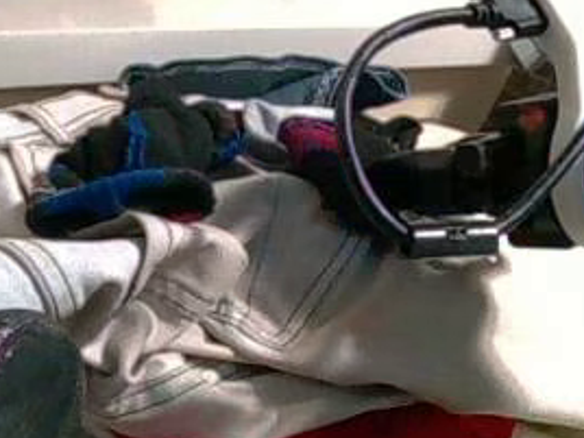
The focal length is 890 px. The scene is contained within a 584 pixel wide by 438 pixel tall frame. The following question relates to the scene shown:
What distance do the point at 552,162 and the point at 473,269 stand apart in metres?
0.058

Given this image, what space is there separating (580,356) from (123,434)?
0.621 feet

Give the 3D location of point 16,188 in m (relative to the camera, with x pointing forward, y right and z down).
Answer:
(0.343, -0.107, -0.011)

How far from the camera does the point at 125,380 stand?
0.986 ft

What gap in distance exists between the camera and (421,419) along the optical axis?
1.099ft

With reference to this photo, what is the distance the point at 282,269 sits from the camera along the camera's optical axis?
1.120 ft

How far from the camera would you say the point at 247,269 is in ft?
1.092

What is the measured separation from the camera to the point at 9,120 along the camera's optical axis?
0.423 m

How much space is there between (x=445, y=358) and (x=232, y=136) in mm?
145

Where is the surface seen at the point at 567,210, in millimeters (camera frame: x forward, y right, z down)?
(330, 101, -3)

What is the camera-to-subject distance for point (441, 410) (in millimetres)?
338

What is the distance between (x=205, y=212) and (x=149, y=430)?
0.085 metres

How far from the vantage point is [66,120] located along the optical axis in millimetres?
425

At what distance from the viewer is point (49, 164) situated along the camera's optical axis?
0.364 m

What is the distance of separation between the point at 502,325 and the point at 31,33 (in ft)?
1.519

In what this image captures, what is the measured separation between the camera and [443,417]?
33.7 cm

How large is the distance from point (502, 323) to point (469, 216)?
0.046m

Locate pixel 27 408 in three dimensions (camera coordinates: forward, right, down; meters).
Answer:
(0.082, -0.025, 0.018)
